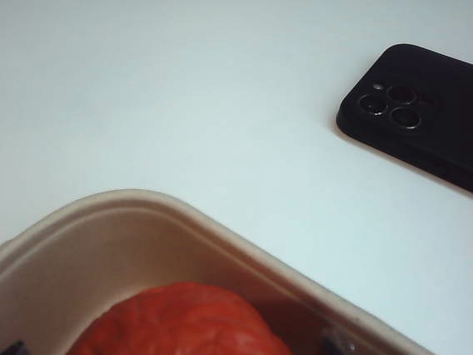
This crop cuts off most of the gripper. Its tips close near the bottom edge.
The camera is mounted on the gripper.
Q1. Looking at the image, is the black phone at [409, 108] situated on the gripper's left or right?
a) right b) left
A1. a

Q2. How far do you have to raise or lower the gripper, in its own frame, to point straight at the black phone at [409, 108] in meters?
A2. 0.016 m up.

Q3. Is the lunchbox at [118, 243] sitting left or right of the fingertips?
a) right b) left
A3. b

Q4. By how much should the gripper move forward to bring its tips level with the lunchbox?
a) 0.053 m b) 0.024 m
A4. a

Q5. How far is the black phone at [409, 108] in front of your fingers, counting only the direction they point?
a) 0.138 m b) 0.292 m c) 0.616 m
A5. a

